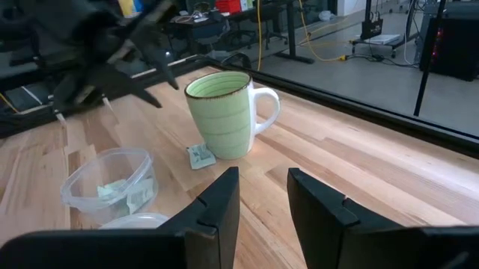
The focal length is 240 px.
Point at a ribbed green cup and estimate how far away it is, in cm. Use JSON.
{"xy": [221, 112], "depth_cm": 28.7}
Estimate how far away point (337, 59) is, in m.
3.31
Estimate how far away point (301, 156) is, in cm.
32.3
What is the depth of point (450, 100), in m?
2.00
